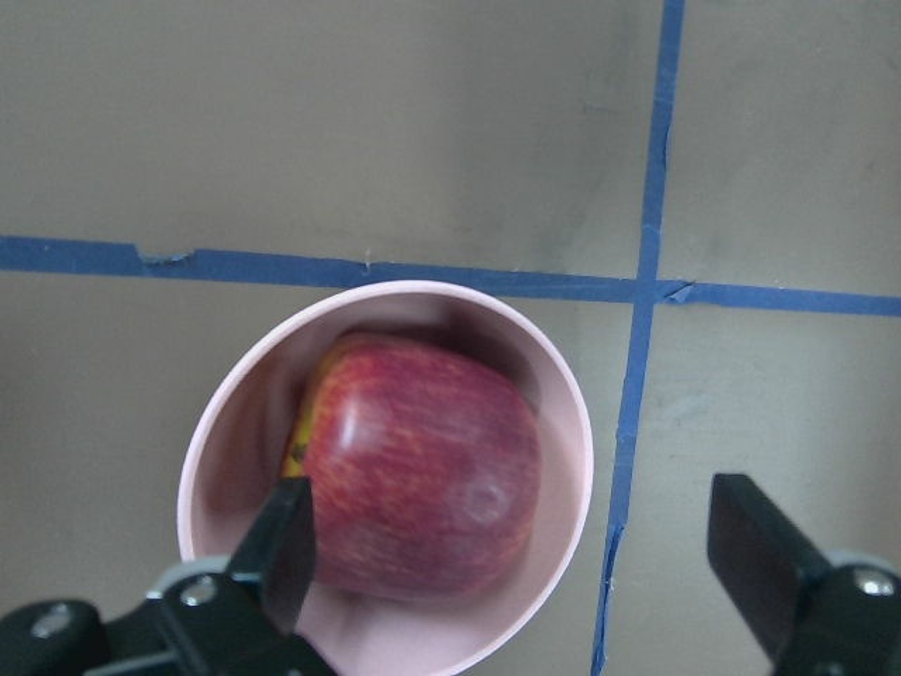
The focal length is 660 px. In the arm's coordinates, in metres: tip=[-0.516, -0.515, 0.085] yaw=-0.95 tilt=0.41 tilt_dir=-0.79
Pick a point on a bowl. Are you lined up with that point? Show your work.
Bowl: pixel (368, 634)
Going straight down, the gripper lands at: (471, 464)
Gap right in the picture ≈ -0.025 m
Gap up in the picture ≈ -0.058 m
Picture right, in the arm's axes = (cos(yaw), sin(yaw)) = (cos(-0.95), sin(-0.95)) = (0.582, -0.813)
Picture up, in the arm's axes = (-sin(yaw), cos(yaw)) = (0.813, 0.582)
Move = gap right * picture right + gap up * picture up = -0.025 * (0.582, -0.813) + (-0.058) * (0.813, 0.582) = (-0.062, -0.013) m
Target = tip + move = (-0.516, -0.515) + (-0.062, -0.013) = (-0.578, -0.528) m
Length of the move = sqrt((-0.062)^2 + (-0.013)^2) = 0.063 m
Lined up (within 0.02 m)? 0.063 >= 0.02, so no
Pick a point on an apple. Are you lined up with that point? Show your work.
Apple: pixel (414, 440)
Going straight down, the gripper lands at: (471, 464)
Gap right in the picture ≈ -0.016 m
Gap up in the picture ≈ 0.009 m
Picture right, in the arm's axes = (cos(yaw), sin(yaw)) = (cos(-0.95), sin(-0.95)) = (0.582, -0.813)
Picture up, in the arm's axes = (-sin(yaw), cos(yaw)) = (0.813, 0.582)
Move = gap right * picture right + gap up * picture up = -0.016 * (0.582, -0.813) + 0.009 * (0.813, 0.582) = (-0.002, 0.018) m
Target = tip + move = (-0.516, -0.515) + (-0.002, 0.018) = (-0.518, -0.497) m
Length of the move = sqrt((-0.002)^2 + 0.018^2) = 0.018 m
Lined up (within 0.02 m)? 0.018 < 0.02, so yes
